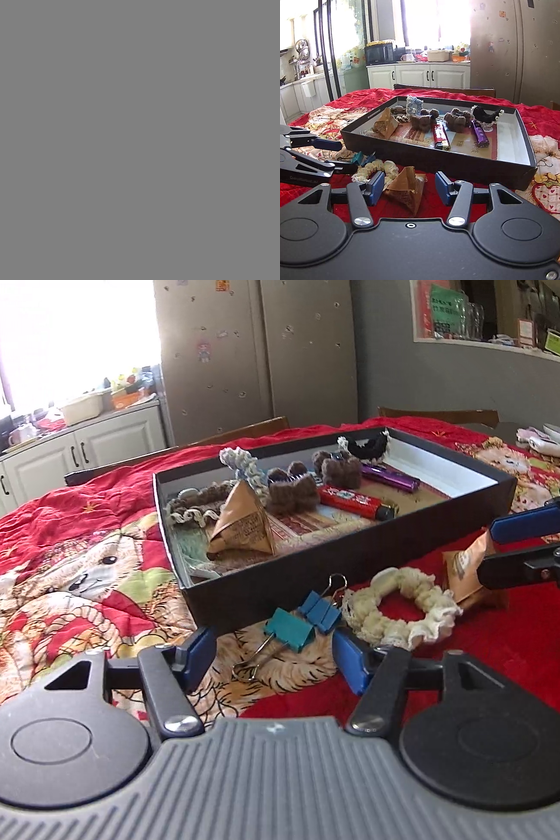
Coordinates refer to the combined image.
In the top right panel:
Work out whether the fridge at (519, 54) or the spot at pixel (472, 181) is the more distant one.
The farther one is the fridge at (519, 54).
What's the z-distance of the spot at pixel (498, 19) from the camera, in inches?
It's 33.7 inches away.
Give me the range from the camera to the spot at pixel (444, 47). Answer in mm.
1747 millimetres, roughly.
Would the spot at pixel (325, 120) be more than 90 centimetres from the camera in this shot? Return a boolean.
False
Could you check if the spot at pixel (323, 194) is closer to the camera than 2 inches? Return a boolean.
False
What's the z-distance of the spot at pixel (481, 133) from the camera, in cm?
Roughly 27.9 centimetres from the viewpoint.
